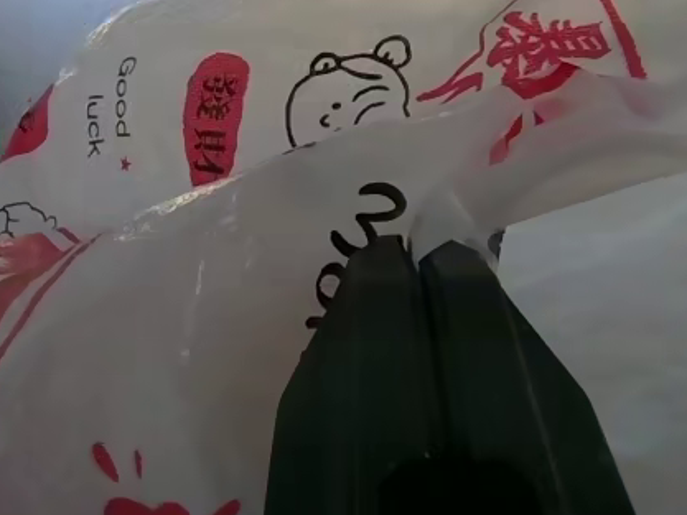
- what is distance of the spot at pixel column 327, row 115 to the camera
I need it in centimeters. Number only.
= 13.8
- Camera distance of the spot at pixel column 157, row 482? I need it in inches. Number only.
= 3.7
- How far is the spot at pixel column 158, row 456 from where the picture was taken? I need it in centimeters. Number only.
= 9.5
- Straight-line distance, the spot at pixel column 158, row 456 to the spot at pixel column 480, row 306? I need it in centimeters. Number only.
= 5.2
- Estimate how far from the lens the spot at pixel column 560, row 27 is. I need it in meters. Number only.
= 0.128
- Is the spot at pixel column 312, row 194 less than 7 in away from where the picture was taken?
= yes
